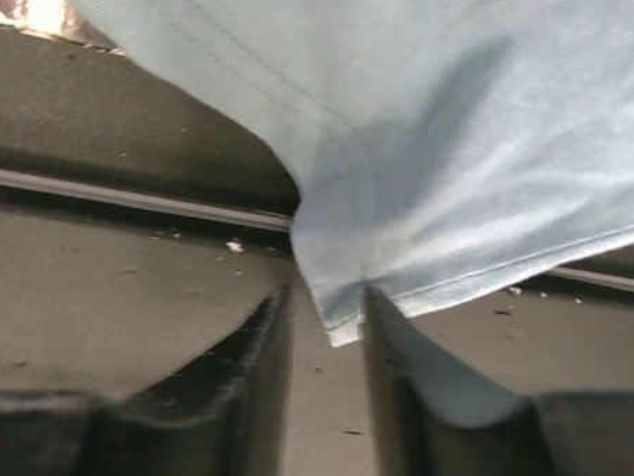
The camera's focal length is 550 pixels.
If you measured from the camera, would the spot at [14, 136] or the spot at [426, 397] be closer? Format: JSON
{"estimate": "spot at [426, 397]"}
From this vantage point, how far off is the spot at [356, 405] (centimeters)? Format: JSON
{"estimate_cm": 17.8}
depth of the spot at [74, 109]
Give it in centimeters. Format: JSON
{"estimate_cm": 13.2}
